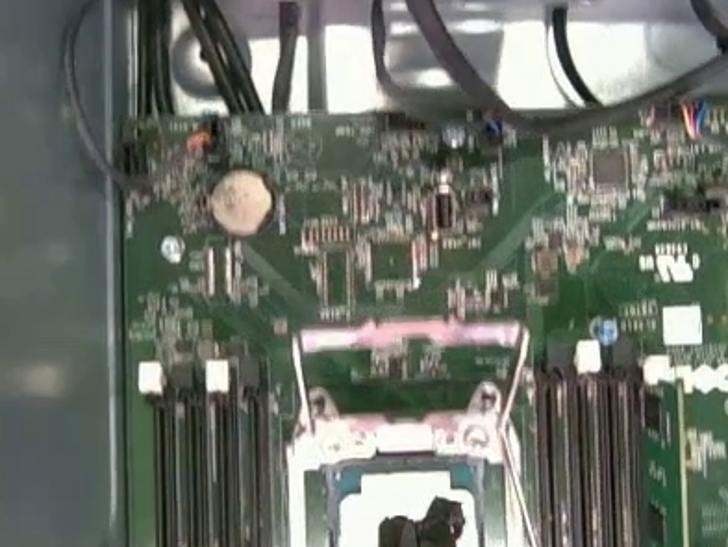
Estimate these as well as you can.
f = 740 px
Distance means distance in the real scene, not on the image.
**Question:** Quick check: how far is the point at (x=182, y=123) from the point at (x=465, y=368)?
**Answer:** 12.6 centimeters

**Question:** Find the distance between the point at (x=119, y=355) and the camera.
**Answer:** 24.3 centimeters

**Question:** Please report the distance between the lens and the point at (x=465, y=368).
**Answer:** 24.7 centimeters

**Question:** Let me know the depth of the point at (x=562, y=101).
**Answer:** 26.1 centimeters

